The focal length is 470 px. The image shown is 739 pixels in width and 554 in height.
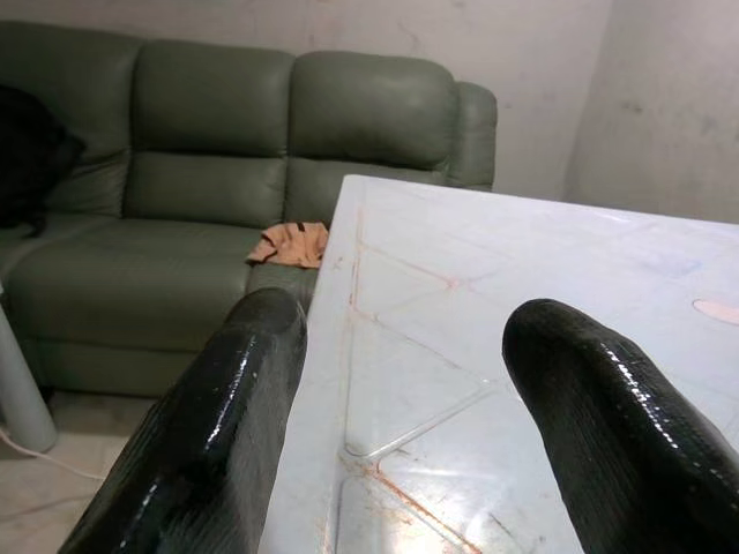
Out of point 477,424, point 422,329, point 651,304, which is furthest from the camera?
point 651,304

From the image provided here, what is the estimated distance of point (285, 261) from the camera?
1097 mm

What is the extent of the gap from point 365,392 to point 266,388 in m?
0.219

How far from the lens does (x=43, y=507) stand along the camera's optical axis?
3.072ft

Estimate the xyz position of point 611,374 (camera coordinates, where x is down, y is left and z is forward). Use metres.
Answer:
(0.015, -0.036, 0.069)

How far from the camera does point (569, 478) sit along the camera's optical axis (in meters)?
0.078

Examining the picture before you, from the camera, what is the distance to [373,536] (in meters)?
0.197

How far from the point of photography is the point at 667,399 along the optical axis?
2.53 inches

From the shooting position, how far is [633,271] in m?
0.535

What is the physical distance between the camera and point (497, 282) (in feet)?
1.505

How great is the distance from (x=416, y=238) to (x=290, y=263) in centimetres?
58.7

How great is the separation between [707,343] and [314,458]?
1.140 ft

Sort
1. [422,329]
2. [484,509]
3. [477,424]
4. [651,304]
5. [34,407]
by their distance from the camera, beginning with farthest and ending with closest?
[34,407] > [651,304] > [422,329] > [477,424] > [484,509]

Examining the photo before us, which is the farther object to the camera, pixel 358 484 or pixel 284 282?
pixel 284 282

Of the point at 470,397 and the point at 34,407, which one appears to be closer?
the point at 470,397

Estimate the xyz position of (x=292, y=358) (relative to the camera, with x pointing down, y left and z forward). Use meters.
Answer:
(0.016, 0.015, 0.089)

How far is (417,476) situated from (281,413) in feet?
0.552

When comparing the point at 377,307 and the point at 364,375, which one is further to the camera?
the point at 377,307

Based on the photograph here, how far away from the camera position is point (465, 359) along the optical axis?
0.329m

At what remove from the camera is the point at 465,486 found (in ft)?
0.742

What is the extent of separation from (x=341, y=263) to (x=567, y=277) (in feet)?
0.781

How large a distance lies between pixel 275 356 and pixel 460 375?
0.819ft

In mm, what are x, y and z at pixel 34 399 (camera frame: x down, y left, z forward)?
(270, 726, 1014)
